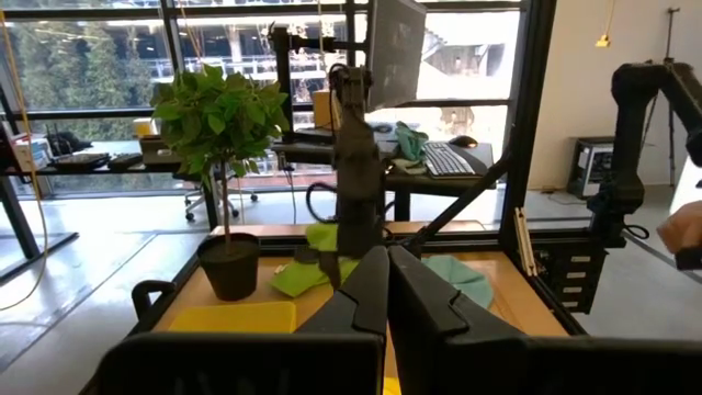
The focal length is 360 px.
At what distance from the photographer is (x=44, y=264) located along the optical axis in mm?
2190

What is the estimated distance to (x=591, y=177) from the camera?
293.1 cm

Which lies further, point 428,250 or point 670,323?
point 670,323

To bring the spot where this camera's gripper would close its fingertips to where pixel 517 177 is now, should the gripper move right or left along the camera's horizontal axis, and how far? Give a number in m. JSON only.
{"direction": "right", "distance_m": 0.336}

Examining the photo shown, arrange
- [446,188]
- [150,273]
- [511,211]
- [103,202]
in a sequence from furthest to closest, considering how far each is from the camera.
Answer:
[103,202], [150,273], [446,188], [511,211]

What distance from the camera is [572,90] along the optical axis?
2.82 meters

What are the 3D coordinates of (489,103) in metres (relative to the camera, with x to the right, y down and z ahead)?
(1.202, -0.860, 3.137)

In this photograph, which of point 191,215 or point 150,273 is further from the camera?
point 191,215

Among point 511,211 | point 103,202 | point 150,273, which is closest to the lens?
point 511,211

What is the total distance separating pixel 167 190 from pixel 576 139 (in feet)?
11.79

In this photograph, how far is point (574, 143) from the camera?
9.764 feet

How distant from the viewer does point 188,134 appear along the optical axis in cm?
50.8

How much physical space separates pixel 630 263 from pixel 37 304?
133.32 inches

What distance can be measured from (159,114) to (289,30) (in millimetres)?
756

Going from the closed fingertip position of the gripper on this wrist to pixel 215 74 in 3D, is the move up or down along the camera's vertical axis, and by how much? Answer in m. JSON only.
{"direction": "up", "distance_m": 0.211}

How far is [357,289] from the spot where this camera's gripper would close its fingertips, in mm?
37

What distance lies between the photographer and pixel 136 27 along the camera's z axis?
2823mm

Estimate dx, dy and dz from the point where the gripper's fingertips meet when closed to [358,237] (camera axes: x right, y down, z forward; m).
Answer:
(-0.005, 0.031, 0.377)

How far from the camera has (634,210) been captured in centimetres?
76.8

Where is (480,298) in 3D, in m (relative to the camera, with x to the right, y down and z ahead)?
(0.232, 0.180, 0.649)

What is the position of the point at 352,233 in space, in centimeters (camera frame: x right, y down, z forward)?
(-0.2, 4.5, 48.9)

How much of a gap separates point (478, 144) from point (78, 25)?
3251 mm

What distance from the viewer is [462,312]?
64 millimetres

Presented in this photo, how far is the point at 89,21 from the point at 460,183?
3.28 m

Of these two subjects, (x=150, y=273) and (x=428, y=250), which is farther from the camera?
(x=150, y=273)

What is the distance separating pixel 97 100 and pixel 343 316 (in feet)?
12.31

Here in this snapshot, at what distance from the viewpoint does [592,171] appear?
9.567 ft
